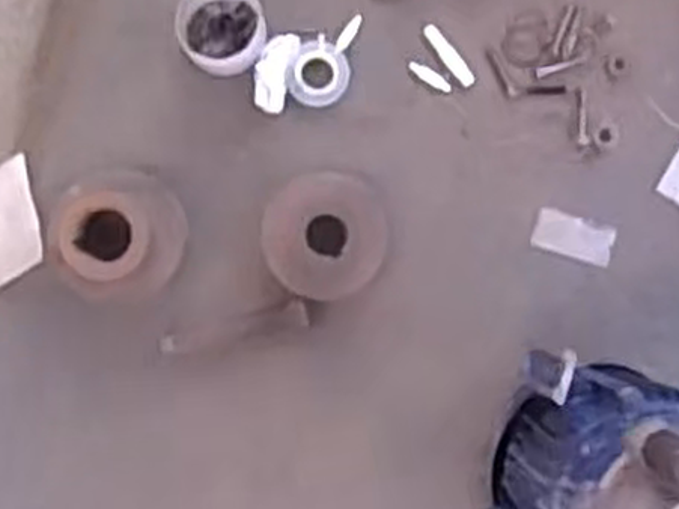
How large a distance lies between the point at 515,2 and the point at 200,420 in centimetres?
52.3

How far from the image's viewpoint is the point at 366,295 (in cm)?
118.7

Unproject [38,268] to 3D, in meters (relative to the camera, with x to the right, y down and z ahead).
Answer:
(-0.286, 0.013, 1.143)

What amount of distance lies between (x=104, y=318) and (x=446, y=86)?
1.330 feet

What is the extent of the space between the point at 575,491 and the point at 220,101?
0.535m

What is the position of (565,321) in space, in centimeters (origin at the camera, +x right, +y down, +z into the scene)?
(22.7, 6.7, 118.1)

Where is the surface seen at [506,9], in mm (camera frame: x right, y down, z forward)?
(169, -247, 1171)

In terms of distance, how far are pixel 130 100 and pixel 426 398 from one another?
421mm

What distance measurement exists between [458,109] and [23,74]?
43.4 cm

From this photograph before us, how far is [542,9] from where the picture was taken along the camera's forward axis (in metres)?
1.178

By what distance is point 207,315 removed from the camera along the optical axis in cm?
117.2

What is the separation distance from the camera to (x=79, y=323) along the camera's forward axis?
3.794 ft

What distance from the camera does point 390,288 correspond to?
3.903 feet

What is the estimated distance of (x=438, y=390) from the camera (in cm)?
119.6

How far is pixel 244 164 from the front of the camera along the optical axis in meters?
1.172

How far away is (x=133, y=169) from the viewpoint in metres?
1.166

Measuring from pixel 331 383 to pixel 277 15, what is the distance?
0.371 meters

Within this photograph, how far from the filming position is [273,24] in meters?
1.160
